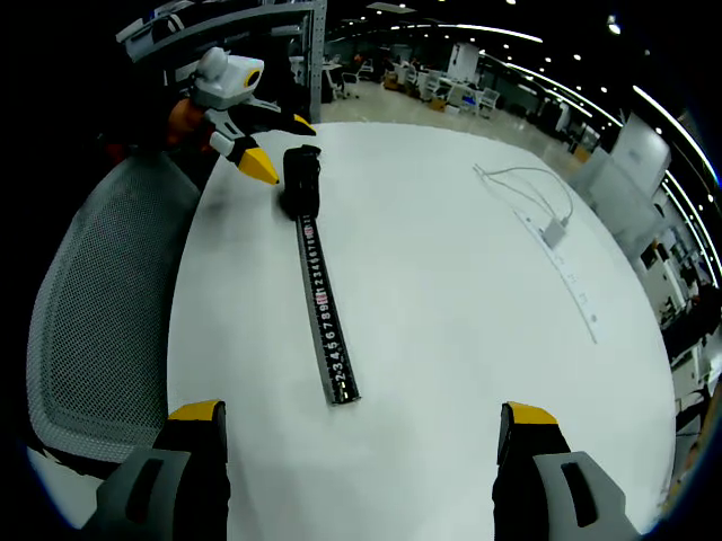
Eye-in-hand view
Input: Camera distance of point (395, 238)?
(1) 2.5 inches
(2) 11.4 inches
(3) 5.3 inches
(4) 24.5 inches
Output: 2
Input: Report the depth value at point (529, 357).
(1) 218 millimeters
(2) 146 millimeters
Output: 1
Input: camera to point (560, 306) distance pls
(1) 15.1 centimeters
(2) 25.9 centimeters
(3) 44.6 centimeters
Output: 2
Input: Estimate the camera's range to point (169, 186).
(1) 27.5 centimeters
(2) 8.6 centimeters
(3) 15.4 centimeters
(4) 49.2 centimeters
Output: 1
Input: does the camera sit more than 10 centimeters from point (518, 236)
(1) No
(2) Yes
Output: 2
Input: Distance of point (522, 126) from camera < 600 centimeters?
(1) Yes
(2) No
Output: 1
